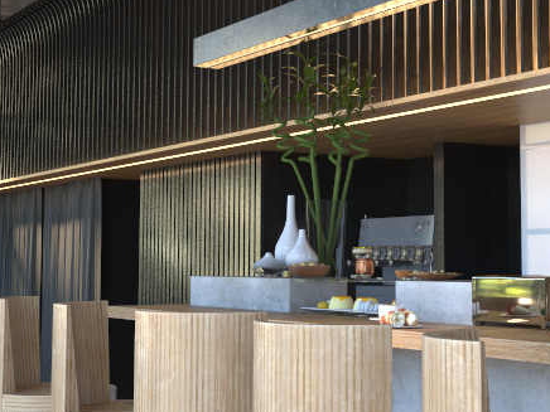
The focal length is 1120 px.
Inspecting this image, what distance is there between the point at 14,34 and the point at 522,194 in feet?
20.2

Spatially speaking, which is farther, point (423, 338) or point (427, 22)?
point (427, 22)

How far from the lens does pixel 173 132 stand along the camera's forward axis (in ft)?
25.2

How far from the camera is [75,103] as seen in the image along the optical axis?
9.34 meters

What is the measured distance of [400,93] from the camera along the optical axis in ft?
17.7

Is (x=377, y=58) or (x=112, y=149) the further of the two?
(x=112, y=149)

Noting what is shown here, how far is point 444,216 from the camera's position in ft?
22.8

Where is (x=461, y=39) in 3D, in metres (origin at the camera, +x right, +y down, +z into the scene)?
(0.83, -0.75, 4.95)

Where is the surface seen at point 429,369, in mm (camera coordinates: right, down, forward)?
(322, 340, 2324)

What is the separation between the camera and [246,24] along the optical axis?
547cm

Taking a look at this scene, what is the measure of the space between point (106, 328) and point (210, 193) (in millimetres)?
3666

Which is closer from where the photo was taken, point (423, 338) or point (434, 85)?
point (423, 338)

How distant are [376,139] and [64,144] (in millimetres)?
3554

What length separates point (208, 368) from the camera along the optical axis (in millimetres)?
3486

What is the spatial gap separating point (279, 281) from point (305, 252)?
7.6 inches

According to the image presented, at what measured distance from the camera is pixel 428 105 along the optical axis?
535 centimetres

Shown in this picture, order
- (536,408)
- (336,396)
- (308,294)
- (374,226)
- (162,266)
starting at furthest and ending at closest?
(162,266)
(374,226)
(308,294)
(536,408)
(336,396)

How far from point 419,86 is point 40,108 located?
5.55 m

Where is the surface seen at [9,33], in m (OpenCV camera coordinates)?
(-2.51, -1.64, 10.75)

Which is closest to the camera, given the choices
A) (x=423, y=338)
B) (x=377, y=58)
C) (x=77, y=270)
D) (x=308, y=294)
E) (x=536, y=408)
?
(x=423, y=338)

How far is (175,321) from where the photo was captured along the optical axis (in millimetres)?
3520

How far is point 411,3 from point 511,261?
312 cm

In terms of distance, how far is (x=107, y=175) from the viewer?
9.88 metres
